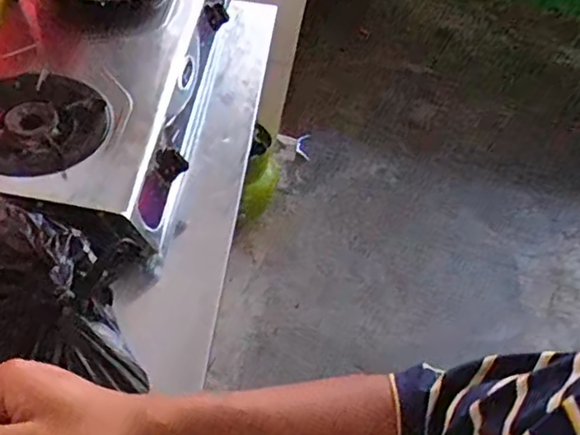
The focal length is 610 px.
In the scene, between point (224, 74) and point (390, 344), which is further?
point (390, 344)

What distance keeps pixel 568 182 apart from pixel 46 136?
5.639 ft

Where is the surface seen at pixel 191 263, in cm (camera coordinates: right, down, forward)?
(-17.7, 8.1, 105.8)

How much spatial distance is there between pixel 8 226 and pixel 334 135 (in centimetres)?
159.7

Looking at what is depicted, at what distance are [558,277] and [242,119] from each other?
1468 mm

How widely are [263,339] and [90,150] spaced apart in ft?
3.262

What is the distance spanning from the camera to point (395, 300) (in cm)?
197.9

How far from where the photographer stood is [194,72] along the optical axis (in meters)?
1.031

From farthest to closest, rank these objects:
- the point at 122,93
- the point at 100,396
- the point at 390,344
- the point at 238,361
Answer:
the point at 390,344
the point at 238,361
the point at 122,93
the point at 100,396

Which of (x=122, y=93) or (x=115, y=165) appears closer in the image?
(x=115, y=165)

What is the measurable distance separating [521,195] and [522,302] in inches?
13.77

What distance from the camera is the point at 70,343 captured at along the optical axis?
61.3 cm

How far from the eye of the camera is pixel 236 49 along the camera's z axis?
120.6 centimetres

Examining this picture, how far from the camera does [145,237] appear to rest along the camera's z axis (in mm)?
825

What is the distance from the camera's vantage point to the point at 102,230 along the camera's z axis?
0.793 metres

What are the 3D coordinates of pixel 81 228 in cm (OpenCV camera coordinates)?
(-28.1, 1.5, 78.5)

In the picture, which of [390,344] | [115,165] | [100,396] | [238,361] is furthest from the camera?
[390,344]

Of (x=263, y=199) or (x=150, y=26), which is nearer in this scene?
(x=150, y=26)

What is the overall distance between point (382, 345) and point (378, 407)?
1.472 m

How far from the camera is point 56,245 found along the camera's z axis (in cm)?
69.2

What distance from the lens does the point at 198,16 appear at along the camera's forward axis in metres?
1.124

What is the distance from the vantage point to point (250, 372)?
170.8 centimetres

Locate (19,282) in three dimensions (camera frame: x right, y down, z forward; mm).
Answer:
(-306, 73, 647)
